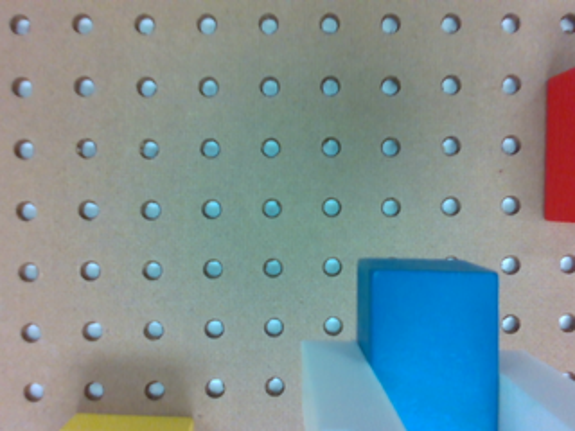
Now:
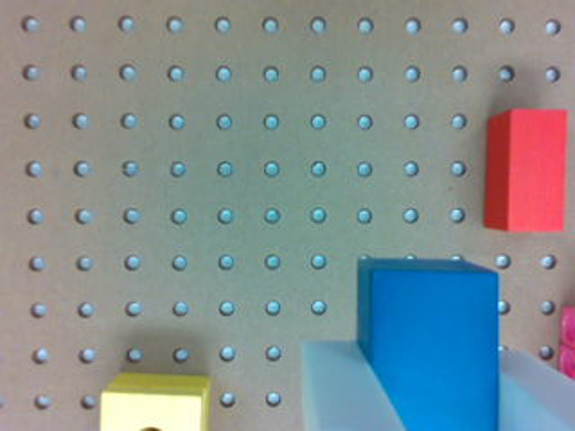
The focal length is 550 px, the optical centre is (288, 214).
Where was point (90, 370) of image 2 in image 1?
[39, 410]
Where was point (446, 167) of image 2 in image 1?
[495, 144]
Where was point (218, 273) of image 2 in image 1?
[203, 283]
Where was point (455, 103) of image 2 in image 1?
[506, 61]
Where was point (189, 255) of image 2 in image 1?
[165, 261]
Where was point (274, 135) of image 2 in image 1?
[273, 104]
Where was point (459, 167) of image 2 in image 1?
[511, 144]
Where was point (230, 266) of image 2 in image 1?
[219, 274]
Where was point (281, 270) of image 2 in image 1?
[284, 278]
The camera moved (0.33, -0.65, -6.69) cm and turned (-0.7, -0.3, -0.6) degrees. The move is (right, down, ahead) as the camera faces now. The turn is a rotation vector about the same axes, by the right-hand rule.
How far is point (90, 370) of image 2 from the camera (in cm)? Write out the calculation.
Match in image 1: (39, 410)
Lens distortion: small
Without the rotation = (39, 410) rotated by (0.7, 0.3, 0.6) degrees = (42, 399)
Parallax in x = 42 - 90 = -48 px
Pixels from centre = 42 - 288 = -246 px
Depth = (focal length · move right - pixels from centre · move ahead) / parallax = (550 · 0.33 - (-246) · (-6.69)) / (-48) = (181.5 - 1645.74) / (-48) = -1464.24 / (-48) = 30.5 cm
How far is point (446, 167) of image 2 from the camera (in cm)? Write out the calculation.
Match in image 1: (495, 144)
Lens distortion: small
Without the rotation = (495, 144) rotated by (0.7, 0.3, 0.6) degrees = (499, 139)
Parallax in x = 499 - 446 = 53 px
Pixels from centre = 499 - 288 = 211 px
Depth = (focal length · move right - pixels from centre · move ahead) / parallax = (550 · 0.33 - 211 · (-6.69)) / 53 = (181.5 - (-1411.59)) / 53 = 1593.09 / 53 = 30.1 cm
